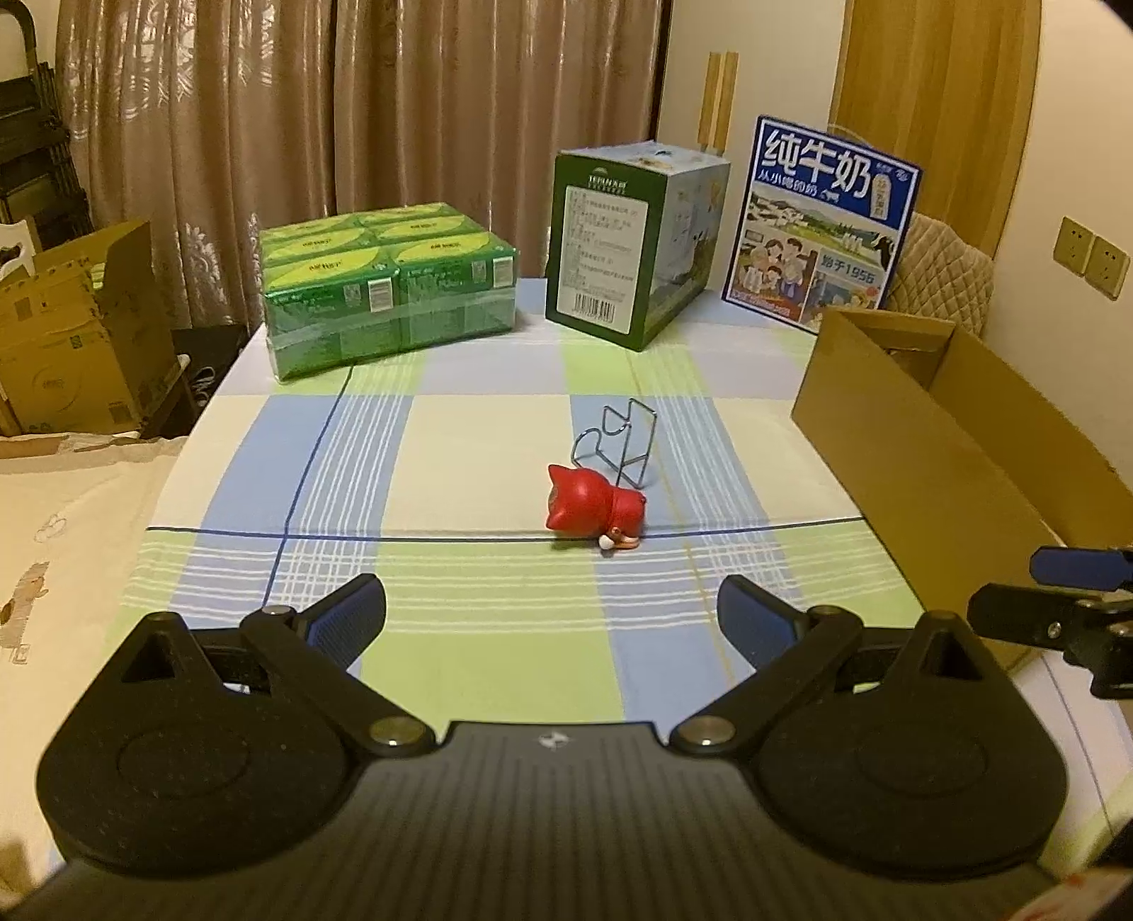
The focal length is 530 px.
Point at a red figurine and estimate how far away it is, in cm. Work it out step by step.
Pixel: (584, 506)
Edges: (551, 492), (642, 526)
Apparent size = √((642 - 551)² + (526 - 492)²) = 97 px
True size ≈ 6.6 cm
Depth = focal length · true size / apparent size = 530 · 6.6 / 97 = 36.1 cm
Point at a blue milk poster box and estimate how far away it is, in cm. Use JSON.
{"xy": [828, 209], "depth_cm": 56.1}
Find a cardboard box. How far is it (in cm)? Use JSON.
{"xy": [965, 471], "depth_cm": 27.9}
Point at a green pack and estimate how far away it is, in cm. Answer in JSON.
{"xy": [466, 263], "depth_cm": 50.2}
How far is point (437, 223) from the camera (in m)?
0.59
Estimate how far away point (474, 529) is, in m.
0.36
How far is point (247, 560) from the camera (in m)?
0.32
